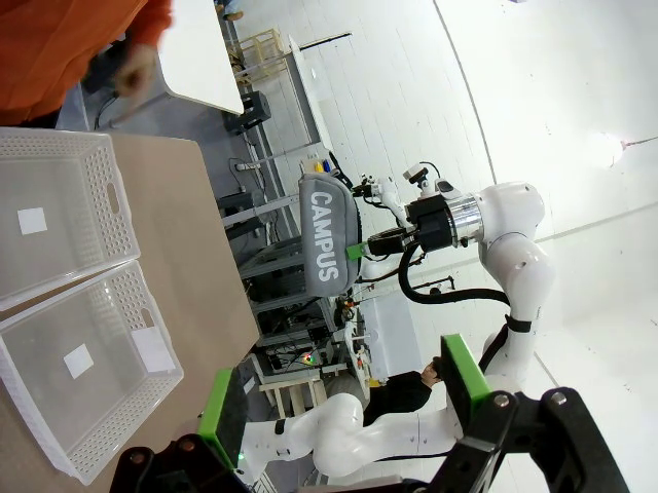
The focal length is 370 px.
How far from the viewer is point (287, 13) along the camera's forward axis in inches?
156.66

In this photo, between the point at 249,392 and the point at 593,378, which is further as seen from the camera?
the point at 593,378

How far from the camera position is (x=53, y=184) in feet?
1.510

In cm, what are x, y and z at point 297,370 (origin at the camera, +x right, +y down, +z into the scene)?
(-24.0, 90.1, 274.7)

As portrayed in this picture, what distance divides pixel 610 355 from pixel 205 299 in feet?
14.585

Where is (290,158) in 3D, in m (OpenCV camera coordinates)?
(-0.442, -1.073, 4.170)

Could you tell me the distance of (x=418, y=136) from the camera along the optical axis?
4.094 meters

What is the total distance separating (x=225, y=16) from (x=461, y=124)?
2.995 meters

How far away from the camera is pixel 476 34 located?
3.641m

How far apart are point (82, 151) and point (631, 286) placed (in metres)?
5.653

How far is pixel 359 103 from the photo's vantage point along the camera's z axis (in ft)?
13.527

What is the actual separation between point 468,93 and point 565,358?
3337mm

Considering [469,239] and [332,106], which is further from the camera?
[332,106]

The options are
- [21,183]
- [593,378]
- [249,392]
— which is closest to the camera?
[21,183]

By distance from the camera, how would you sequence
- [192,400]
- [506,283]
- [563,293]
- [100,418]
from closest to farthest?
1. [100,418]
2. [506,283]
3. [192,400]
4. [563,293]

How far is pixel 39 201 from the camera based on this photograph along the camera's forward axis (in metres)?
0.428

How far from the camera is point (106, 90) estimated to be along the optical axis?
66.91 inches

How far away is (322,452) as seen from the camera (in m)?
0.763

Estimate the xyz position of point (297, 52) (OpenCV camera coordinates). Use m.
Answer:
(-0.301, -1.914, 3.223)

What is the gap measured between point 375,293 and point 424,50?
2951 mm

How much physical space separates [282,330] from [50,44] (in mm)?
2574

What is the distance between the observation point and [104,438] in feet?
1.315

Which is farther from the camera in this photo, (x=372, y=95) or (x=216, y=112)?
(x=372, y=95)
